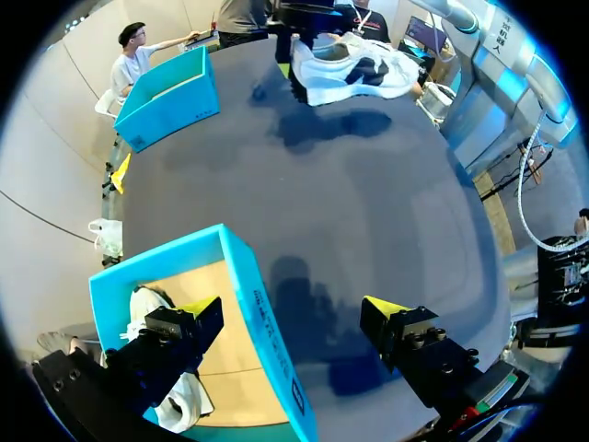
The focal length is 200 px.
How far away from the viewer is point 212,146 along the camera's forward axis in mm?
424

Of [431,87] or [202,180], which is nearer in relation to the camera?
[202,180]

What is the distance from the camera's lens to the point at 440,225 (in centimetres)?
35.4

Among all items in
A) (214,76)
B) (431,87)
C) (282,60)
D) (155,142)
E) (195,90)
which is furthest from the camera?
(431,87)

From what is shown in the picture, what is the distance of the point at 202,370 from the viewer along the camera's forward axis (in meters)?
0.265

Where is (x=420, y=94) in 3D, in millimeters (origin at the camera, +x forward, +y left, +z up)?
(1000, -978, 1006)

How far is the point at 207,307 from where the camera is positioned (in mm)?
87

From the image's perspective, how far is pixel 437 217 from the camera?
35.9 centimetres

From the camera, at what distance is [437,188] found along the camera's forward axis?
38.2 cm

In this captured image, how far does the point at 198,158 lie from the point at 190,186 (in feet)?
0.255

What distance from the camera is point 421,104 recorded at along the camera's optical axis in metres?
1.289

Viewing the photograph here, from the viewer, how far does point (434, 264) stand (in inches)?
12.88

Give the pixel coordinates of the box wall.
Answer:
[268,322]

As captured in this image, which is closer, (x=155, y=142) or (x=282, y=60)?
(x=282, y=60)

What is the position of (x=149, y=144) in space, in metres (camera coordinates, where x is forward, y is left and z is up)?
(0.437, 0.438, 0.248)

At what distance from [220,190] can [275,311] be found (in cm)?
26.4

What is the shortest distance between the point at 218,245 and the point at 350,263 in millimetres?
224

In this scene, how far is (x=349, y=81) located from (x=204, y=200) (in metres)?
0.364
